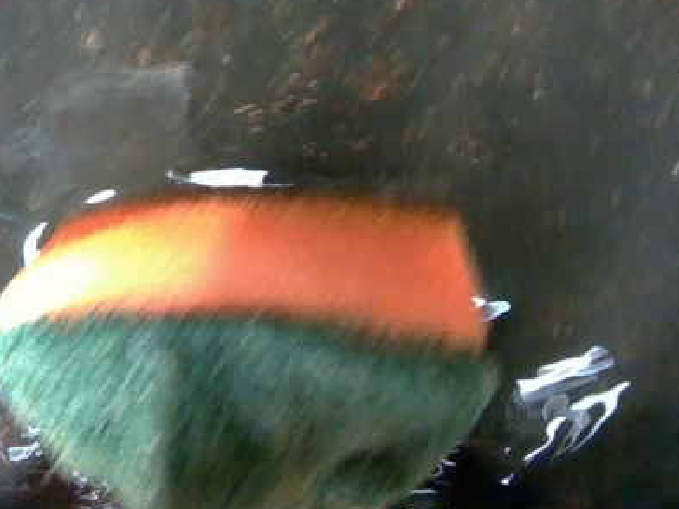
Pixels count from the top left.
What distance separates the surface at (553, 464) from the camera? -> Roughly 0.10 meters from the viewpoint.
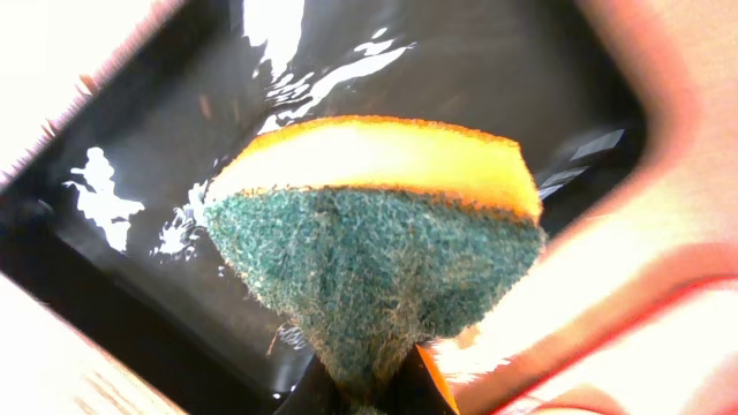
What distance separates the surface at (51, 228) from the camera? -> Roughly 0.20 meters from the viewpoint.
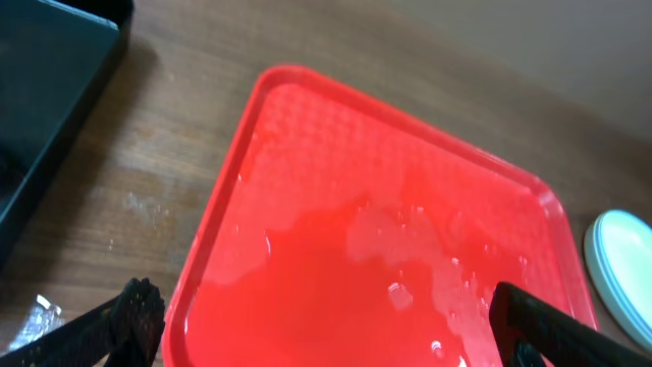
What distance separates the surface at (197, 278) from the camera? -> Roughly 0.22 meters from the viewpoint.
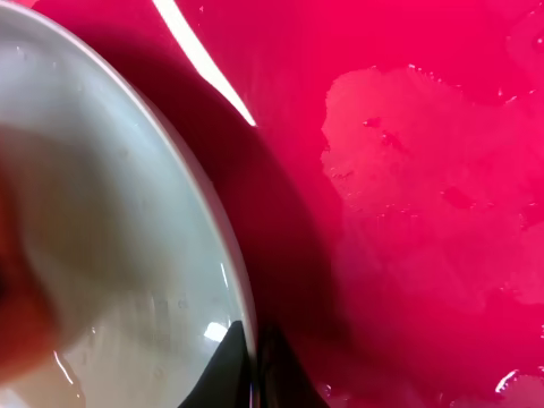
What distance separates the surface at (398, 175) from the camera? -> Roughly 0.08 meters from the viewpoint.
